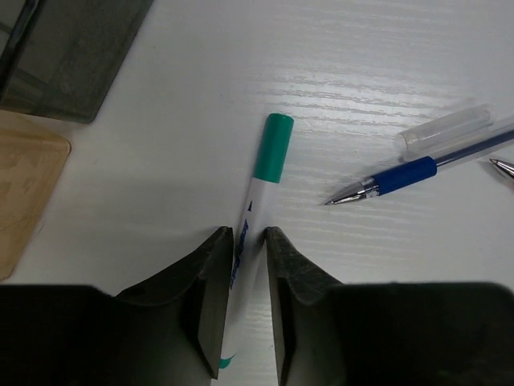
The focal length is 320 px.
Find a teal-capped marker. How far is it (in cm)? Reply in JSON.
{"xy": [255, 219], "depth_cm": 14.7}
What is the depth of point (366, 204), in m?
0.152
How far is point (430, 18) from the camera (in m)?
0.144
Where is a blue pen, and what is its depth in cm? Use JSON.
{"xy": [409, 173], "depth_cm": 14.3}
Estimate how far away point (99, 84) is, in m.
0.131
